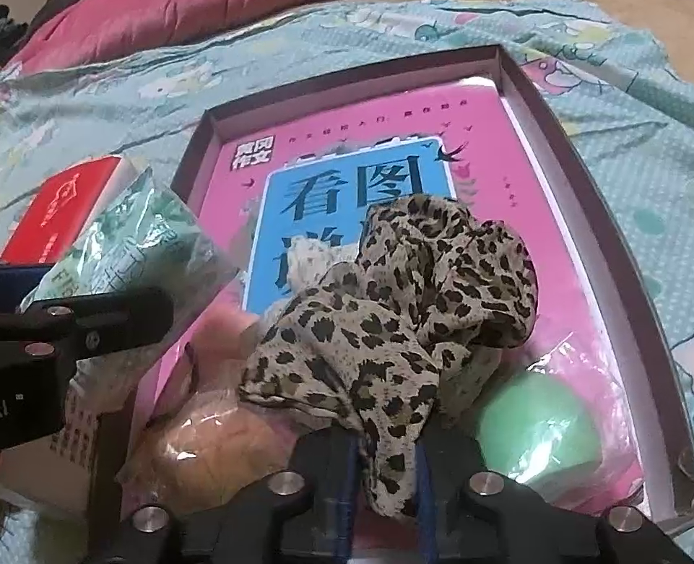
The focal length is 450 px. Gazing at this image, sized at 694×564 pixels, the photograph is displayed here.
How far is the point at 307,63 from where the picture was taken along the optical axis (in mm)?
374

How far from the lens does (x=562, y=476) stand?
10.0 cm

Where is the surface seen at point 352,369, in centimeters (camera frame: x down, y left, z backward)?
(2.2, -0.1, -11.4)

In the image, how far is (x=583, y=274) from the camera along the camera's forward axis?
0.18 metres

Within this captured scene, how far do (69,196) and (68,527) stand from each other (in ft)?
0.56

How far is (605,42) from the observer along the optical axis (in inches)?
12.98

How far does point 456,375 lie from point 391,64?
24.3 centimetres

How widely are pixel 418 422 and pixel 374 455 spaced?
0.045ft

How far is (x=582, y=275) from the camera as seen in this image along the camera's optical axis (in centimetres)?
17.9

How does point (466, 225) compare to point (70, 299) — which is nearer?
point (70, 299)

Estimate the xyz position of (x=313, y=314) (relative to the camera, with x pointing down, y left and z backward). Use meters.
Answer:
(0.009, 0.009, -0.123)

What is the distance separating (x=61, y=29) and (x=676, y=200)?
922mm

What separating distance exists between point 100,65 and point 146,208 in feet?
1.65

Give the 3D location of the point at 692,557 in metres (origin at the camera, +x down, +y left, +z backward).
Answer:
(0.108, -0.130, -0.108)

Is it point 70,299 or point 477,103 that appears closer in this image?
point 70,299

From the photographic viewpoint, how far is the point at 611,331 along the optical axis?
15.7 cm

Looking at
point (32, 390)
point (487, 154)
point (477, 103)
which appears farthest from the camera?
point (477, 103)

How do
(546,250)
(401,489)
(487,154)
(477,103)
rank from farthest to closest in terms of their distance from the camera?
1. (477,103)
2. (487,154)
3. (546,250)
4. (401,489)

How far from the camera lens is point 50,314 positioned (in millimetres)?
98

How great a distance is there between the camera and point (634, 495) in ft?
0.38

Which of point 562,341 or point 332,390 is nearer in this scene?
point 332,390

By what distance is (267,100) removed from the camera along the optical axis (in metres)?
0.31

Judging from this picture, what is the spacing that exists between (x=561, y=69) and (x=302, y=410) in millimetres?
338
